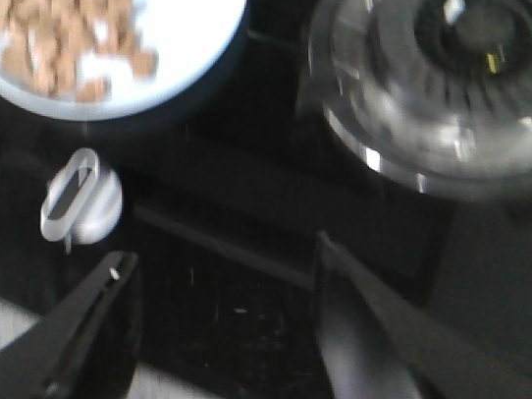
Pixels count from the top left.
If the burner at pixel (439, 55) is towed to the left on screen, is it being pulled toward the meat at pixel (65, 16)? Yes.
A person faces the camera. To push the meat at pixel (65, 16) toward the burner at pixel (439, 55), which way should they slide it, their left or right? Left.
